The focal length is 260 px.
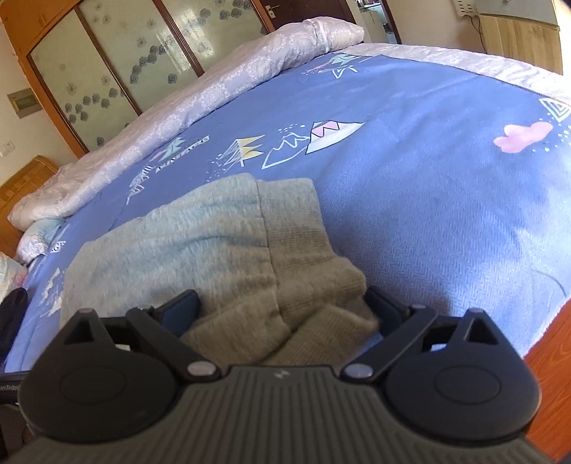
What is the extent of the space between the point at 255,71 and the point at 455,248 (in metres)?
0.911

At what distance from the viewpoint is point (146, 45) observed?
5.313 feet

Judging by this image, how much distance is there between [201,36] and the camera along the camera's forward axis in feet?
5.618

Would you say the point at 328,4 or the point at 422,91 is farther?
the point at 328,4

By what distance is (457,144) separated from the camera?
22.6 cm

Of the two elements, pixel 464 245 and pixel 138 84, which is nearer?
pixel 464 245

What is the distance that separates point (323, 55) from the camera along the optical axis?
0.858m

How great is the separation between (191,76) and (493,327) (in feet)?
7.977

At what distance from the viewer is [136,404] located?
4.0 cm

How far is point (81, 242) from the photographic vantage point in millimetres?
590

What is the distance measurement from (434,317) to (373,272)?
10.2cm

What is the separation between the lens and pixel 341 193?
0.255 metres

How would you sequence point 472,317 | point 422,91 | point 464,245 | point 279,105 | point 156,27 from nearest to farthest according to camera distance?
1. point 472,317
2. point 464,245
3. point 422,91
4. point 279,105
5. point 156,27

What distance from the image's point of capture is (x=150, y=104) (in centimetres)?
193.9

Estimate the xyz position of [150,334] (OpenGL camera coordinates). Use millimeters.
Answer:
(-40, -32, -70)

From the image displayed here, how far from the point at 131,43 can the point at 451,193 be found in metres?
2.498

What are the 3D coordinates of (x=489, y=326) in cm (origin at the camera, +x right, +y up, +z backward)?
(7.0, -3.3, -6.4)
